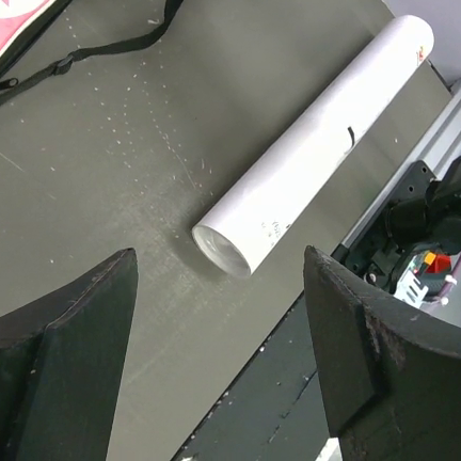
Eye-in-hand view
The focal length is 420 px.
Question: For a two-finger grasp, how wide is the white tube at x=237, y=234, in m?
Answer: 0.061 metres

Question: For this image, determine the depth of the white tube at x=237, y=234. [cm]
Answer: 34.9 centimetres

